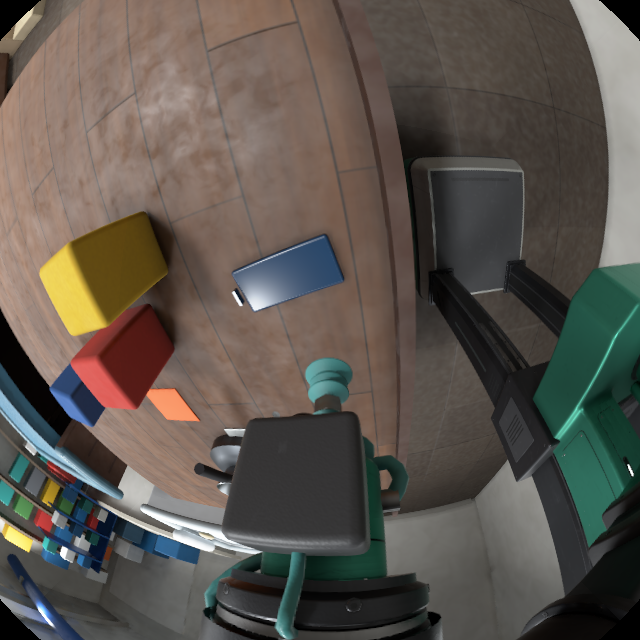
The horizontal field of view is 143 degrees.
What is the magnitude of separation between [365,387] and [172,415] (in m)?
0.411

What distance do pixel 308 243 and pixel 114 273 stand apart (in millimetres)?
205

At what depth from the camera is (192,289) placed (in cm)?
30.2

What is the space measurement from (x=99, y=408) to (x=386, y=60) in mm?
1396

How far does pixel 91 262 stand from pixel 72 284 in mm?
29

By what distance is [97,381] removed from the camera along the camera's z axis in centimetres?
22.8

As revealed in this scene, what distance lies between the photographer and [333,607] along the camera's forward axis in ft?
0.092

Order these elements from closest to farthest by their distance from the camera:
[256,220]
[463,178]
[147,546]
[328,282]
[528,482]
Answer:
[256,220] → [328,282] → [463,178] → [528,482] → [147,546]

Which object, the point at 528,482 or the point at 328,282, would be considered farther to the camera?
the point at 528,482

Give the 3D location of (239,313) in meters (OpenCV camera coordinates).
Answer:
(-0.104, -0.008, 0.320)

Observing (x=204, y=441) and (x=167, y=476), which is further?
(x=167, y=476)

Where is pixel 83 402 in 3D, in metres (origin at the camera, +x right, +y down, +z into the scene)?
(-0.428, 0.149, 0.305)

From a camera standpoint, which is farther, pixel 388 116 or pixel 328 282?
pixel 328 282

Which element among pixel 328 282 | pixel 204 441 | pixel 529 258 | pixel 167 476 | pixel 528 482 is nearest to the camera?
pixel 328 282

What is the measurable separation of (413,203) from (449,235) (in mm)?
167

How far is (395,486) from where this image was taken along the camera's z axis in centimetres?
7.3

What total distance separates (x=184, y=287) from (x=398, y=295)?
0.866ft

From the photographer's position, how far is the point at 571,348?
0.721ft

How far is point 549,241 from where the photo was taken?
942 millimetres

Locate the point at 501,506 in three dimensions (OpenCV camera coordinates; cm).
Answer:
(255.0, 262.0, 226.3)

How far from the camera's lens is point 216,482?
0.690 metres

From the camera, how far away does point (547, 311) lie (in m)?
0.602

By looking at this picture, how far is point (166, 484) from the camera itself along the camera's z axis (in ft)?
2.700
